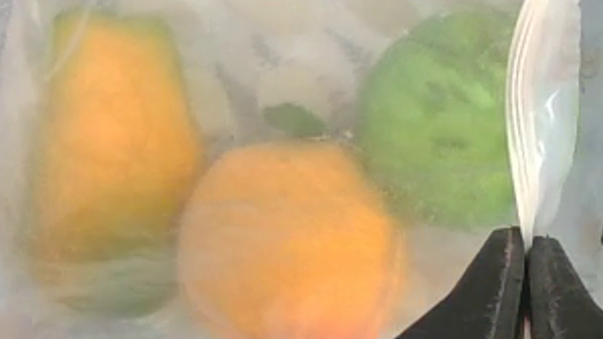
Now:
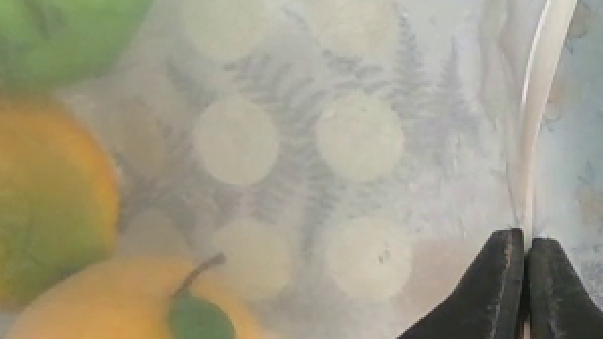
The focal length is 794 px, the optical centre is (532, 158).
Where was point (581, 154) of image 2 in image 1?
[586, 186]
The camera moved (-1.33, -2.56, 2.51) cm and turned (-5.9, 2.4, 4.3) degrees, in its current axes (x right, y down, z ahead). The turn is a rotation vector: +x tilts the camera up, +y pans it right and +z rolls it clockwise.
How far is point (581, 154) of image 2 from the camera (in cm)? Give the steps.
Match in image 1: (586, 186)
Lens distortion: small
Without the rotation = (586, 186) rotated by (5.9, -2.4, -4.3) degrees = (552, 101)
Shift in y = 101 − 154 = -53 px
Pixels from centre = 101 − 158 = -57 px
Depth = (focal length × move down − pixels from centre × move ahead) ÷ shift = (794 × (-2.56) − (-57) × 2.51) ÷ (-53) = (-2032.64 − (-143.07)) ÷ (-53) = -1889.57 ÷ (-53) = 35.7 cm
